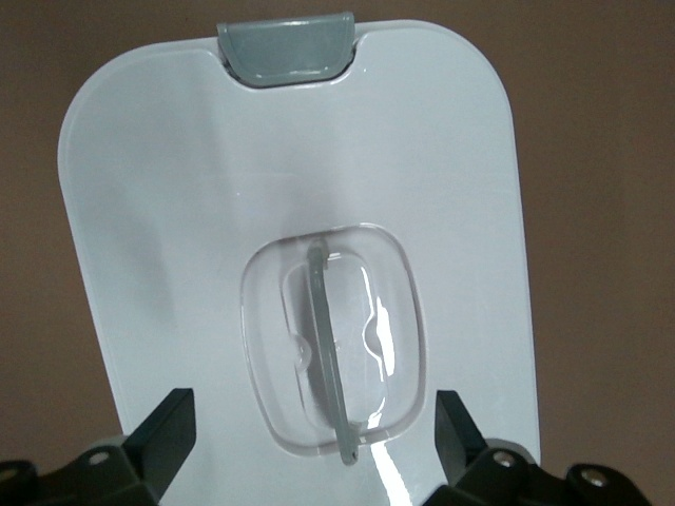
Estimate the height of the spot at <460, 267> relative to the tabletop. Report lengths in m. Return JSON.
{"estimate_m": 0.148}
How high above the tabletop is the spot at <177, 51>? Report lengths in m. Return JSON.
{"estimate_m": 0.154}
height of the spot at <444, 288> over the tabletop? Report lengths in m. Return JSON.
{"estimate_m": 0.147}
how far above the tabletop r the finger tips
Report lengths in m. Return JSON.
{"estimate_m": 0.207}
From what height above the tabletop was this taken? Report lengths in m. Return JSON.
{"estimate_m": 0.362}
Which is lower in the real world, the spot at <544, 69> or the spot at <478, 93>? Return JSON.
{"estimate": "spot at <544, 69>"}
